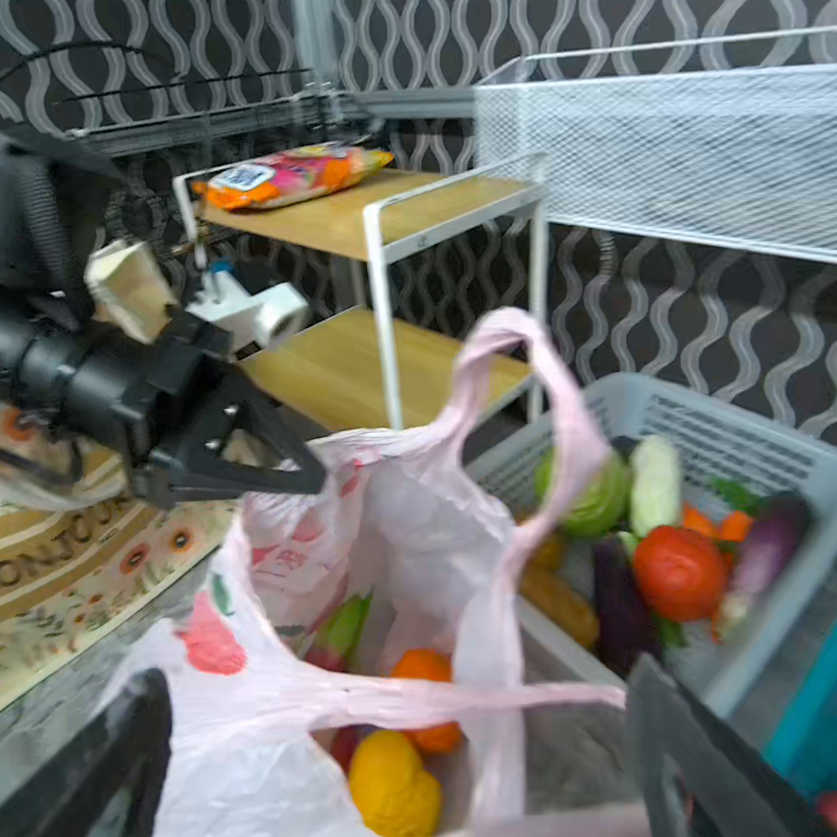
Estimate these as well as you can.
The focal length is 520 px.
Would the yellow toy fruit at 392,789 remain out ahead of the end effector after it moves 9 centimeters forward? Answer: yes
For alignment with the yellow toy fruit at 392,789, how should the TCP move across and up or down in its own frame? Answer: left 0.3 centimeters, then down 27.4 centimeters
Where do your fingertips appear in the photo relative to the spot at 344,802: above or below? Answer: above
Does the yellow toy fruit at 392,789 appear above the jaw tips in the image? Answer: no
